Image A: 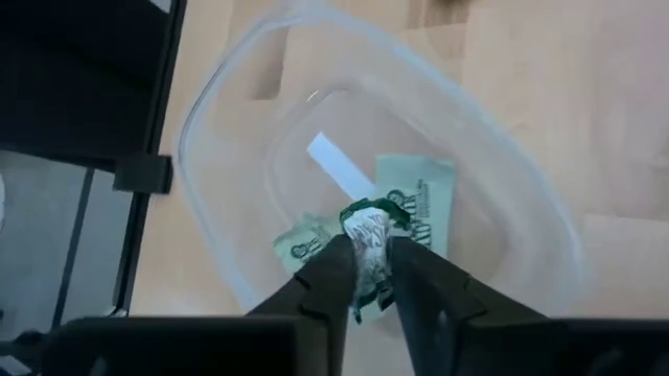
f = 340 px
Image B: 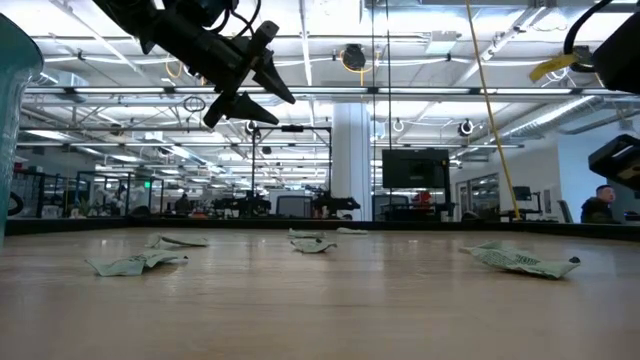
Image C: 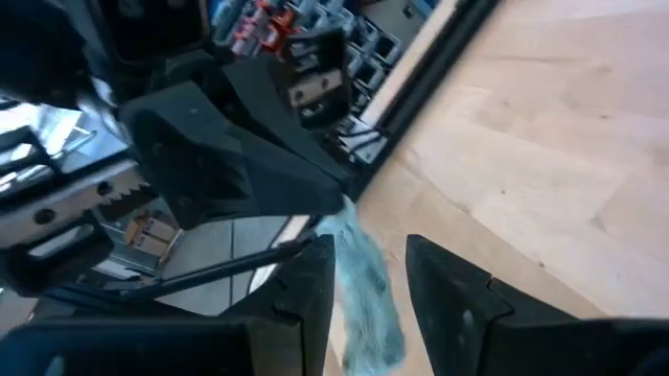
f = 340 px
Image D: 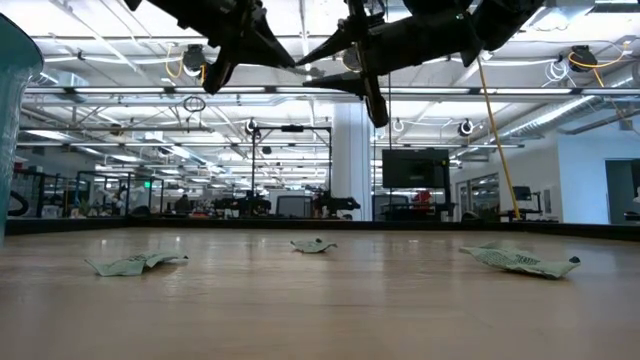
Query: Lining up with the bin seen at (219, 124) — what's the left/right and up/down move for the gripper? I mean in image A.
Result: Left: 80 mm / up: 21 mm
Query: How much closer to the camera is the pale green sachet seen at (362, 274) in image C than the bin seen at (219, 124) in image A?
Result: 99 mm
